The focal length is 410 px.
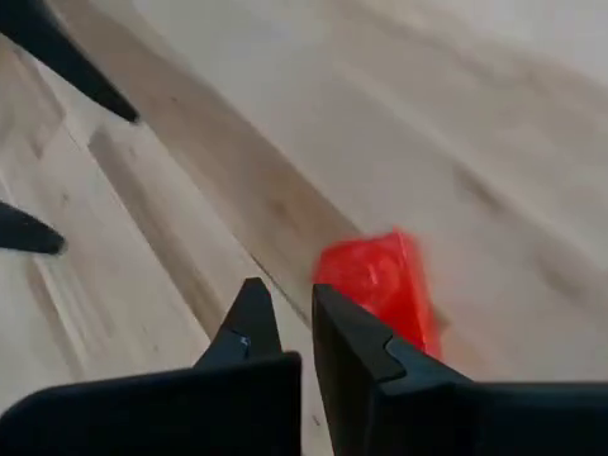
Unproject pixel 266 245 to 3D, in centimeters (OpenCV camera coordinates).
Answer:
(-1.7, 0.8, 18.8)

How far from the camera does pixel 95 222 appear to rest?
0.250 meters

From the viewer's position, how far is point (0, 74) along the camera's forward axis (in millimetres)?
343

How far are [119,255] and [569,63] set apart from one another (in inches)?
8.97

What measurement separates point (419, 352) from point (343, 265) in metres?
0.093

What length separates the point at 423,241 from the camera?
0.512 feet

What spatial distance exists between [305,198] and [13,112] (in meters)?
0.289

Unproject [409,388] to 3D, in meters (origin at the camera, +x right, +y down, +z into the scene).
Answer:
(0.015, 0.023, 0.060)

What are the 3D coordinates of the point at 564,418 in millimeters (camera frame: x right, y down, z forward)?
(22, 16, 37)

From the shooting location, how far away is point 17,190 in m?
0.301

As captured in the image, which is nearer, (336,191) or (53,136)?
(336,191)

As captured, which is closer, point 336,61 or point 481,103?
point 481,103

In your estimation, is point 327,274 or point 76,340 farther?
point 76,340

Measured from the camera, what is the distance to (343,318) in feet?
0.280

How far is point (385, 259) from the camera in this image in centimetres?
15.6

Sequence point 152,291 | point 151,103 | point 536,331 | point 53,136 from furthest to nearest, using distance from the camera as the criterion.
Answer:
point 53,136, point 151,103, point 152,291, point 536,331

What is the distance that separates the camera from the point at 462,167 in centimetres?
15.3

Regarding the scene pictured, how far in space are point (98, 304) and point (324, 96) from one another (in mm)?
176

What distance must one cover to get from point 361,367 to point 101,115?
0.259m

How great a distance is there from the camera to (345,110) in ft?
0.586

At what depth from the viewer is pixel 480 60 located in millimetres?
155

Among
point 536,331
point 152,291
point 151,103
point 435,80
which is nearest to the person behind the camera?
point 536,331
